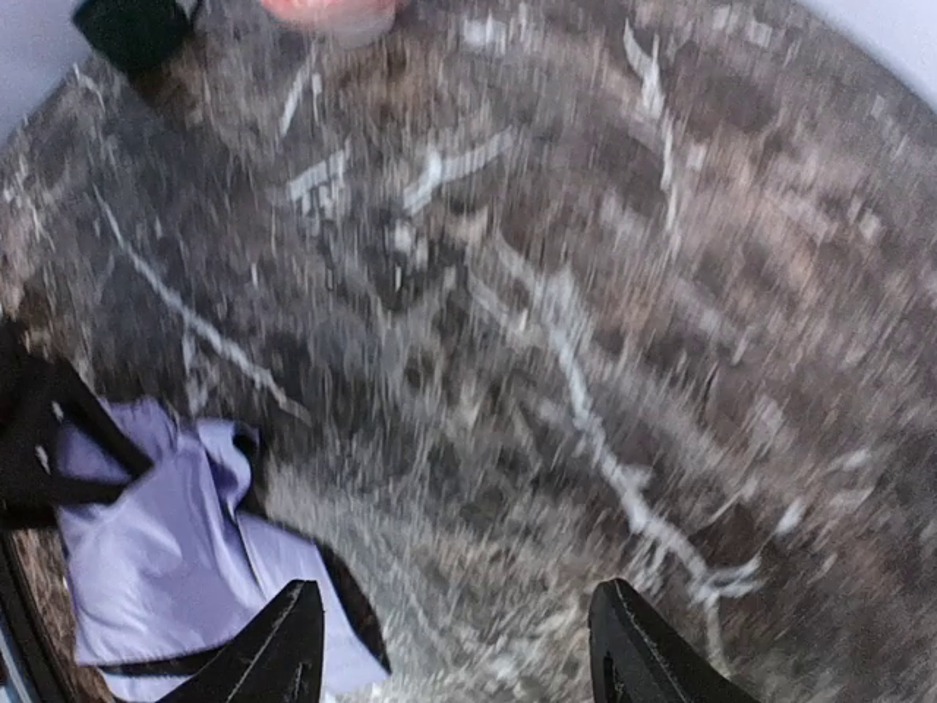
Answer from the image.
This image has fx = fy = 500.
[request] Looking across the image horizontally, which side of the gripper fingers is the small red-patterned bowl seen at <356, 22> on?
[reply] left
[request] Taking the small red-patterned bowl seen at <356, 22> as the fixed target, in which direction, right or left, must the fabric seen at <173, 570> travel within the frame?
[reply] right
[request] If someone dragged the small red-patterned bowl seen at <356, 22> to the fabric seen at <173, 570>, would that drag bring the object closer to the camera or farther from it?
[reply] closer
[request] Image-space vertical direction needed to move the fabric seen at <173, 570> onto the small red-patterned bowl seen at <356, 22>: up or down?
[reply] up
